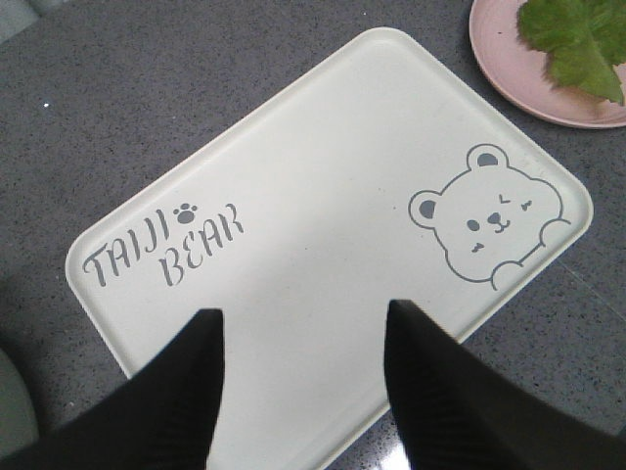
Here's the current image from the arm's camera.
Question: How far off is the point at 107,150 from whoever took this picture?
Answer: 460 mm

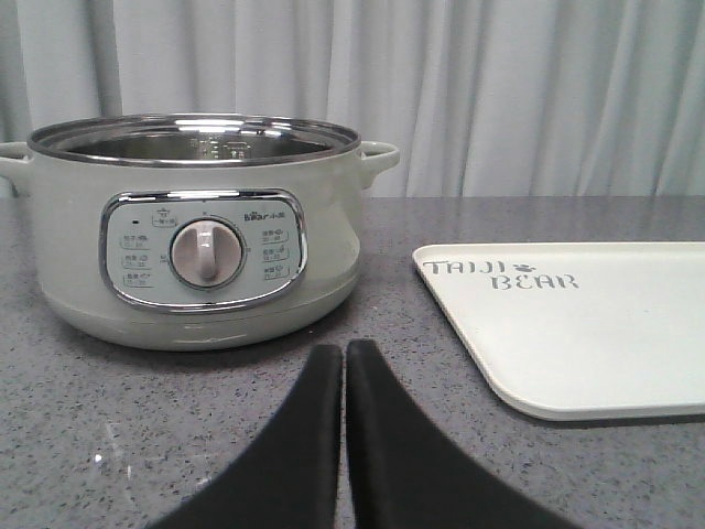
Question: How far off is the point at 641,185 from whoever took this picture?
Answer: 854 mm

